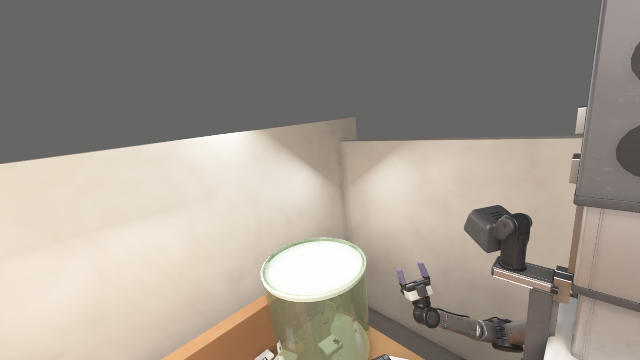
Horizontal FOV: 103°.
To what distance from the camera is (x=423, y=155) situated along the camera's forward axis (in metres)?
1.83

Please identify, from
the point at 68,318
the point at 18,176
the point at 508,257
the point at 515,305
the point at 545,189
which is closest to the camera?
the point at 508,257

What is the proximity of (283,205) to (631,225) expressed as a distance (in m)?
1.79

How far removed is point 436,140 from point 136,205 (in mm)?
1840

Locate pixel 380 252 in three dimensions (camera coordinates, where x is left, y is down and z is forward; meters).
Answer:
(-0.553, 0.663, 2.341)

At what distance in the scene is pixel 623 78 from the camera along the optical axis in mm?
344

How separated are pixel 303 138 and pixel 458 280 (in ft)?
5.19

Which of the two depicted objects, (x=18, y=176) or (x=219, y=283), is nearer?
(x=18, y=176)

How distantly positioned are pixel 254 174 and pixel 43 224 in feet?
3.41

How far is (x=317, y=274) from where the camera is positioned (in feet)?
3.98

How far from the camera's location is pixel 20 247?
3.530 feet

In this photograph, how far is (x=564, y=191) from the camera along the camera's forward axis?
133.4cm

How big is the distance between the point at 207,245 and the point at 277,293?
761mm

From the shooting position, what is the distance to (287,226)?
6.734ft

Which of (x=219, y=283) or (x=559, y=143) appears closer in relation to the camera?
(x=559, y=143)

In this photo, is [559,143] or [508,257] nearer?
[508,257]

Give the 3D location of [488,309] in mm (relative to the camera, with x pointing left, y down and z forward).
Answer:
(-1162, 893, 1765)

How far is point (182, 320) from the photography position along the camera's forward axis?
1560 millimetres

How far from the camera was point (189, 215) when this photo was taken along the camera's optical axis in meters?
1.53

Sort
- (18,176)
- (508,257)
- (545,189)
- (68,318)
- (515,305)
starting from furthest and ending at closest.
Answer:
(515,305)
(545,189)
(68,318)
(18,176)
(508,257)

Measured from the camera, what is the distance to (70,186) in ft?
3.81

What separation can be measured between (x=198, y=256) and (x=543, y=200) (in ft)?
6.63

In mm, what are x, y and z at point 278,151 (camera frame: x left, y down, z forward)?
(312, -214, 1923)
